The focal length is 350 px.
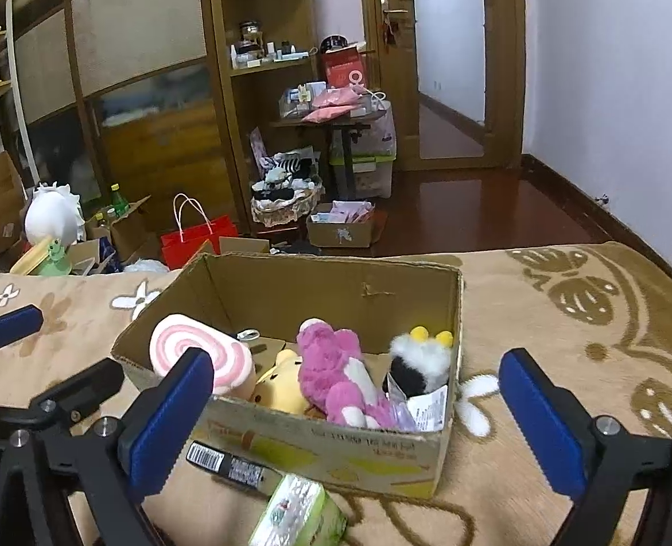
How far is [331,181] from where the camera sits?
1.599 meters

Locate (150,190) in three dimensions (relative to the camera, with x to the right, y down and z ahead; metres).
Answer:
(-0.853, -0.362, 1.426)

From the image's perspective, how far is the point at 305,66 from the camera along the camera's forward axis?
4.248 feet

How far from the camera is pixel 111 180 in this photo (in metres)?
1.379

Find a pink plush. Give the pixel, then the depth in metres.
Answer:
(336, 370), 0.241 metres

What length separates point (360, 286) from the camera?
293 mm

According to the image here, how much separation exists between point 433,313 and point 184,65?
1308 millimetres

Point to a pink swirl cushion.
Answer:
(186, 344)

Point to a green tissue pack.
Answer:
[301,516]

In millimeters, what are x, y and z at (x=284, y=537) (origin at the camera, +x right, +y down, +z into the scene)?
(-29, 140, 148)

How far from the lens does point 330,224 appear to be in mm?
1265

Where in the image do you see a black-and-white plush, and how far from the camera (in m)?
(419, 361), 0.269 m

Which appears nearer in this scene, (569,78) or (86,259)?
(86,259)

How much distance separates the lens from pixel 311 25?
120.3 cm

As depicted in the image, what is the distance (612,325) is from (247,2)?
5.214 feet

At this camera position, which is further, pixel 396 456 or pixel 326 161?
pixel 326 161

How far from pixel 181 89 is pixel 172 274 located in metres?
1.093

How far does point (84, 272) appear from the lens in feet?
2.853

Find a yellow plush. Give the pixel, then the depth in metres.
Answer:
[287, 387], 0.266 metres

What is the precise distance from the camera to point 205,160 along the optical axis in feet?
4.439

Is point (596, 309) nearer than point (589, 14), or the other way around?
point (596, 309)

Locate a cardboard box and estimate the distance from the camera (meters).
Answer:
(336,456), 0.193 meters

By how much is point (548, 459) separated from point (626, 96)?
5.043 ft
